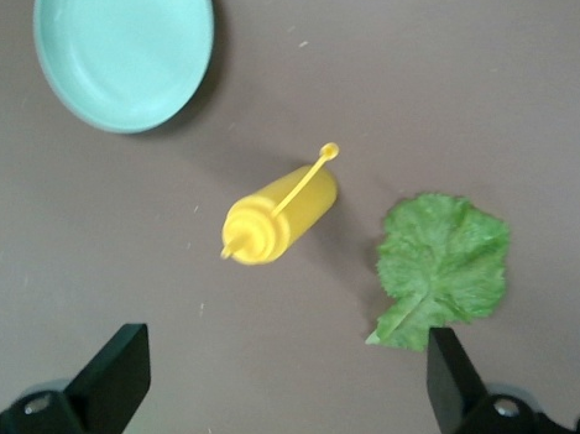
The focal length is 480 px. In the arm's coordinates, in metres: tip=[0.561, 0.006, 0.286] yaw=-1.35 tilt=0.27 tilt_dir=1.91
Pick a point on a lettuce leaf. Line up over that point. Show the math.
Lettuce leaf: at (440, 267)
Where the gripper would land: (392, 183)
Offset right in the image ≈ 0.045 m
Offset up in the image ≈ -0.073 m
Image right, in the arm's axes = (cos(yaw), sin(yaw)) = (cos(-1.35), sin(-1.35)) = (0.219, -0.976)
Image up, in the arm's axes = (-sin(yaw), cos(yaw)) = (0.976, 0.219)
Move = offset right × image right + offset up × image up = 0.045 × (0.219, -0.976) + (-0.073) × (0.976, 0.219) = (-0.061, -0.060) m
Target = tip + move = (0.561, 0.006) + (-0.061, -0.060) = (0.500, -0.054) m
Length of the move = √((-0.061)² + (-0.060)²) = 0.086 m
Lined up before moving (within 0.02 m)? 0.086 ≥ 0.02, so no
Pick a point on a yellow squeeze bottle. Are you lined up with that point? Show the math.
Yellow squeeze bottle: at (265, 223)
Where the gripper would land: (392, 183)
Offset right in the image ≈ -0.066 m
Offset up in the image ≈ -0.001 m
Image right, in the arm's axes = (cos(yaw), sin(yaw)) = (cos(-1.35), sin(-1.35)) = (0.219, -0.976)
Image up, in the arm's axes = (-sin(yaw), cos(yaw)) = (0.976, 0.219)
Move = offset right × image right + offset up × image up = -0.066 × (0.219, -0.976) + (-0.001) × (0.976, 0.219) = (-0.015, 0.064) m
Target = tip + move = (0.561, 0.006) + (-0.015, 0.064) = (0.546, 0.070) m
Length of the move = √((-0.015)² + 0.064²) = 0.066 m
Lined up (within 0.02 m)? 0.066 ≥ 0.02, so no
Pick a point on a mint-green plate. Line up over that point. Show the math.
Mint-green plate: at (121, 16)
Where the gripper would land: (392, 183)
Offset right in the image ≈ -0.271 m
Offset up in the image ≈ 0.162 m
Image right, in the arm's axes = (cos(yaw), sin(yaw)) = (cos(-1.35), sin(-1.35)) = (0.219, -0.976)
Image up, in the arm's axes = (-sin(yaw), cos(yaw)) = (0.976, 0.219)
Move = offset right × image right + offset up × image up = -0.271 × (0.219, -0.976) + 0.162 × (0.976, 0.219) = (0.099, 0.300) m
Target = tip + move = (0.561, 0.006) + (0.099, 0.300) = (0.660, 0.306) m
Length of the move = √(0.099² + 0.300²) = 0.316 m
Lined up before moving (within 0.02 m)? 0.316 ≥ 0.02, so no
